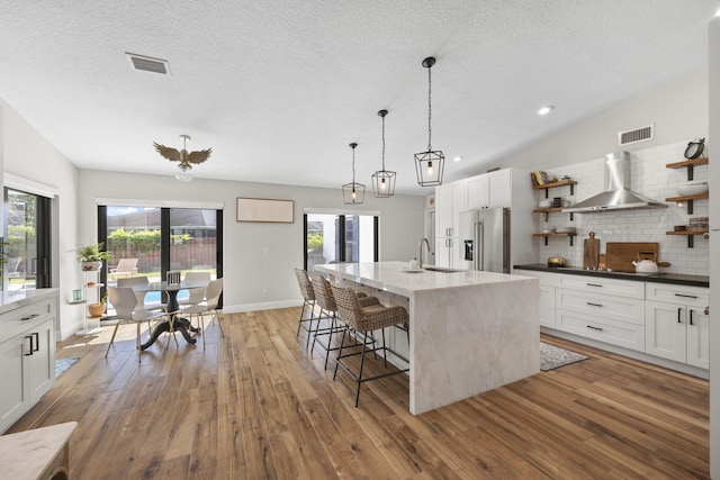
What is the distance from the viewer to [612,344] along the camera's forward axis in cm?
341

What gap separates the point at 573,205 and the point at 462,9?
3077 mm

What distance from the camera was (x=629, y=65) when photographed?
3.15 m

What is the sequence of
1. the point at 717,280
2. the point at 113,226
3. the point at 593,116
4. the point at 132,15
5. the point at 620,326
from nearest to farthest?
the point at 717,280
the point at 132,15
the point at 620,326
the point at 593,116
the point at 113,226

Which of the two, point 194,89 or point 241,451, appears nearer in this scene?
point 241,451

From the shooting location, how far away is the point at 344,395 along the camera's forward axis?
2551 millimetres

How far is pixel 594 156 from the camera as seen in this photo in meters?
4.11

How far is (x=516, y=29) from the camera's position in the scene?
8.26 feet

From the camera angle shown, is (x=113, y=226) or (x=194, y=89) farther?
(x=113, y=226)

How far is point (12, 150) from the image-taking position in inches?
118

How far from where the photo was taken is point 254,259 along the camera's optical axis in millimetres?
5656

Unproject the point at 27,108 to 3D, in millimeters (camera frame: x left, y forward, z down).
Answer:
(3196, 2982, -1265)

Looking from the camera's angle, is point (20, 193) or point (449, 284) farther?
point (20, 193)

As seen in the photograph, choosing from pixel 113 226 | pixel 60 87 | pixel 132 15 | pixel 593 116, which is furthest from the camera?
pixel 113 226

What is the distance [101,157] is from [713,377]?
6217 mm

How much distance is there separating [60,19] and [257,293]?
4379mm

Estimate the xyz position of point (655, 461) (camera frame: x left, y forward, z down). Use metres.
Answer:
(-1.68, 1.77, 1.26)

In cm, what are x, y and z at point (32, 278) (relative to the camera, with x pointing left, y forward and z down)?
(378, 357, 44)

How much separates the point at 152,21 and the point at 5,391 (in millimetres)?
2592

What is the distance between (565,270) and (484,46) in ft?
9.06

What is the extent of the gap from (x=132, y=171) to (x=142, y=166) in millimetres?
336

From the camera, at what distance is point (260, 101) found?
3.15m

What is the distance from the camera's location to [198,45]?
90.6 inches
